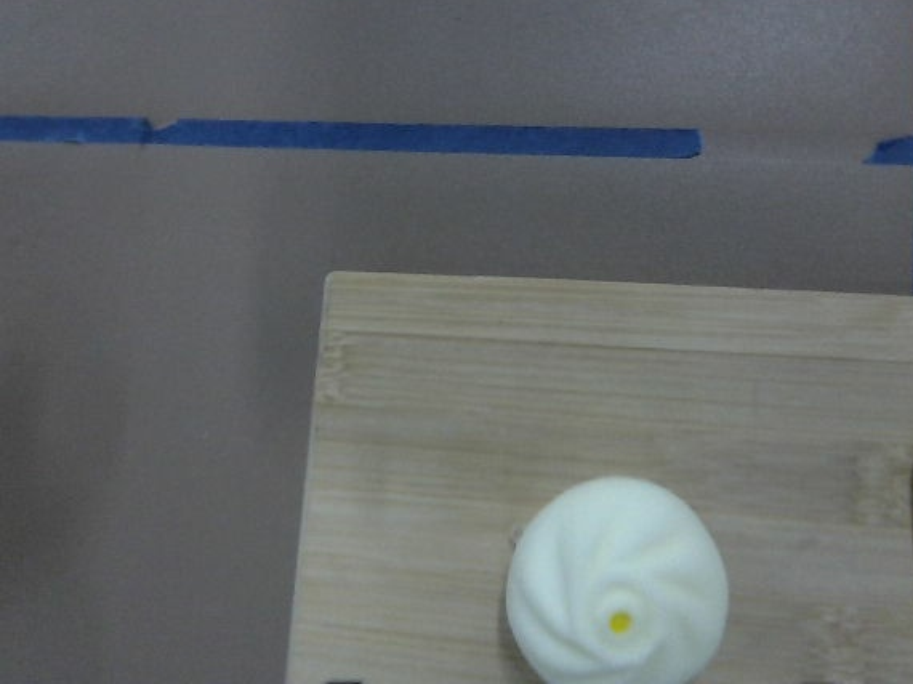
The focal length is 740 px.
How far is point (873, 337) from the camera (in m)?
0.214
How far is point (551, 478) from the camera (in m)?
0.220
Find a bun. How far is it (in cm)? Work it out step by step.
Position in the image: (615, 588)
Endpoints: (506, 580), (727, 580)
Span in the image = 727 - 506 = 221 px
Actual span ≈ 5.8 cm
Depth = focal length · actual span / span in the image = 740 · 5.8 / 221 = 19.4 cm
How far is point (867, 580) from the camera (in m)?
0.206
